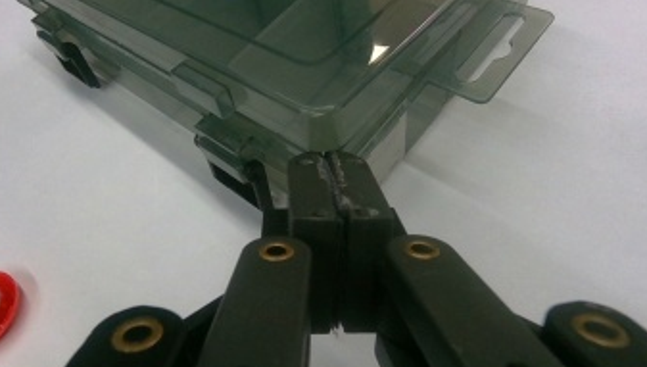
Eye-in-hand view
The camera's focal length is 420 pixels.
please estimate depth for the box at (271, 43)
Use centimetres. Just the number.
12.4
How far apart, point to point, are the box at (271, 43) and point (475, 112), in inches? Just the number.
3.2
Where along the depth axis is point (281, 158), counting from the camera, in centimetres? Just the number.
12.4
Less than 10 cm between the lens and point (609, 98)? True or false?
false
